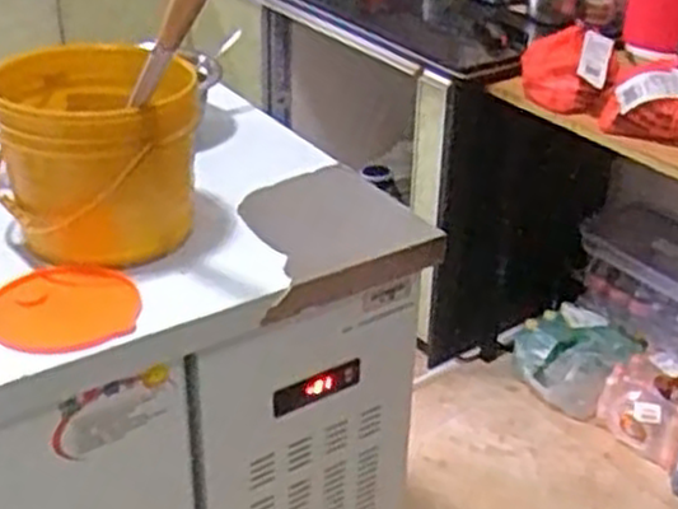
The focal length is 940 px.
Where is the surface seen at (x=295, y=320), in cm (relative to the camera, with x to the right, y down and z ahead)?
(-5.3, 8.1, 118.0)

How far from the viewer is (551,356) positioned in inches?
81.91

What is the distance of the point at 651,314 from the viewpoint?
1.996m

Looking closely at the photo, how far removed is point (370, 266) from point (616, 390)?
3.183 feet

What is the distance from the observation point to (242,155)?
1.548m

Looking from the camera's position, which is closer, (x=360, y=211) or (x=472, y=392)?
(x=360, y=211)

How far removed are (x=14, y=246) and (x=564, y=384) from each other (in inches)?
50.06

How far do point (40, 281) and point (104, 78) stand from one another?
26.4 cm

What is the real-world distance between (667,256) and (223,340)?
1.306 meters

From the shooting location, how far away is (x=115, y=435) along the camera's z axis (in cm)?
111.7

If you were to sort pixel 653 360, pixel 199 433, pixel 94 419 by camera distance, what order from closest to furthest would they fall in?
pixel 94 419 < pixel 199 433 < pixel 653 360

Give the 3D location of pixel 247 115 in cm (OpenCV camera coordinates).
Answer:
(-14.9, -22.9, 156.0)

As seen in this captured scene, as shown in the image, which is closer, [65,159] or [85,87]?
[65,159]

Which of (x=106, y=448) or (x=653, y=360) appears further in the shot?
(x=653, y=360)

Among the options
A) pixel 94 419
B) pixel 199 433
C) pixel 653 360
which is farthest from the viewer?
pixel 653 360

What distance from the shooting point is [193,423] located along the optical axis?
3.879ft

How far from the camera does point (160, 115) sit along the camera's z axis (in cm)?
114.9

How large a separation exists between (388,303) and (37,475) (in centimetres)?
47.9

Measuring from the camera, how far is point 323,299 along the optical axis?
119.4 cm

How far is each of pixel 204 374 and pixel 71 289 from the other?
18.1cm

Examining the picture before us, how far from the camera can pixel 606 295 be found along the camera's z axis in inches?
82.68

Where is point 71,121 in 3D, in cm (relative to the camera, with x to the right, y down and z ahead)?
(-29.3, -14.7, 107.1)

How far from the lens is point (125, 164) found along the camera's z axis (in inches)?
43.31
